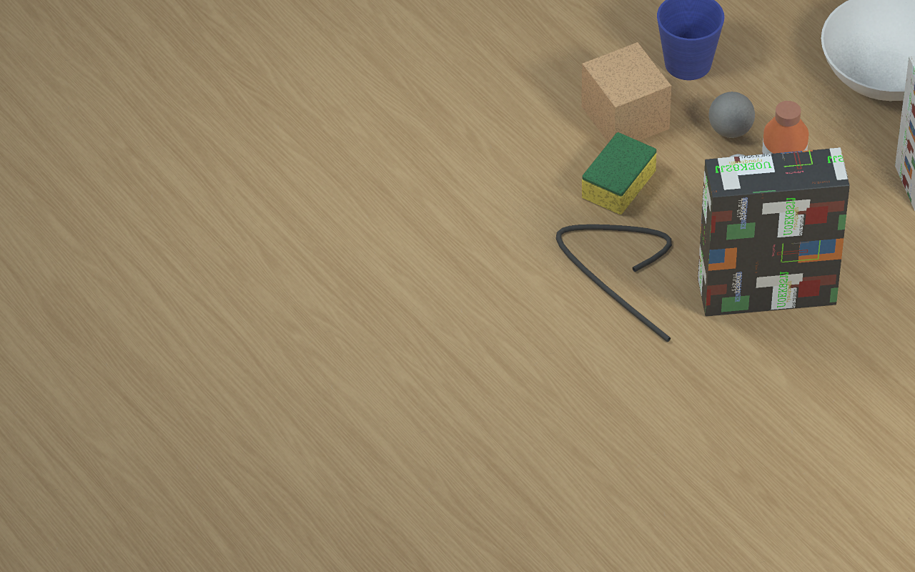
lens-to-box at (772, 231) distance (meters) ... 3.69
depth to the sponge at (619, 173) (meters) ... 3.89
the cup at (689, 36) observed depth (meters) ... 4.07
